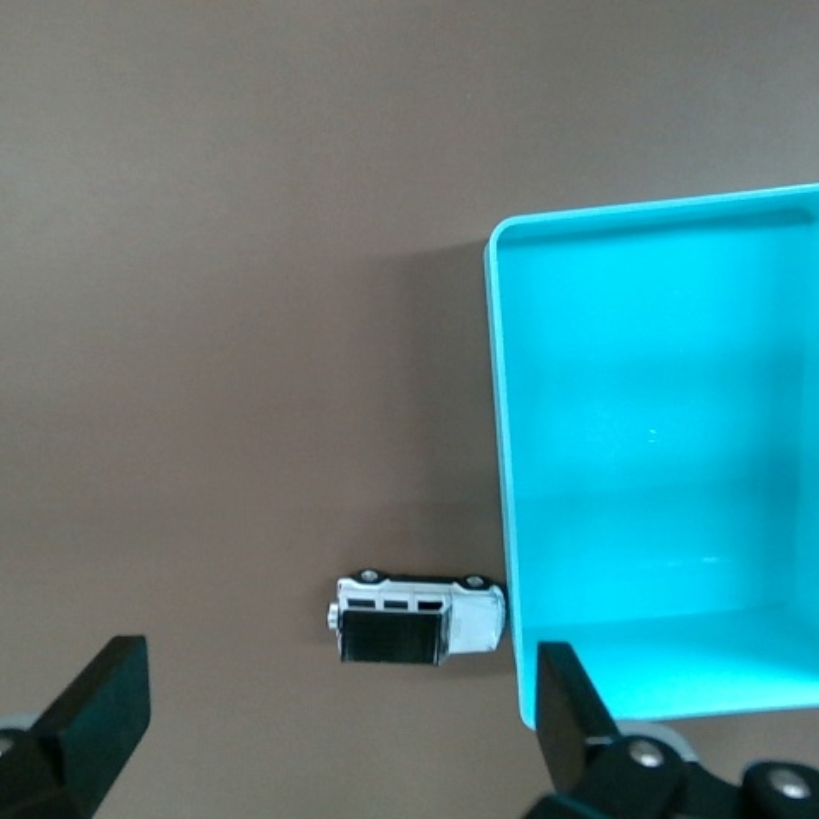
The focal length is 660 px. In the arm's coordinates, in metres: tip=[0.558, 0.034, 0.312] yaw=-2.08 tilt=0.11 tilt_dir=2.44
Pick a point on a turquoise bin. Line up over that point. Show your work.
Turquoise bin: pixel (712, 359)
Spot straight below the gripper: (380, 397)
Error right in the image ≈ 0.235 m
Error up in the image ≈ 0.026 m
Image right, in the arm's axes = (cos(yaw), sin(yaw)) = (cos(-2.08), sin(-2.08)) = (-0.487, -0.873)
Image up, in the arm's axes = (-sin(yaw), cos(yaw)) = (0.873, -0.487)
Move = error right × image right + error up × image up = 0.235 × (-0.487, -0.873) + 0.026 × (0.873, -0.487) = (-0.092, -0.218) m
Goal = tip + move = (0.558, 0.034) + (-0.092, -0.218) = (0.466, -0.184) m
Length of the move = √((-0.092)² + (-0.218)²) = 0.237 m
Lined up before moving (within 0.02 m)? 0.237 ≥ 0.02, so no
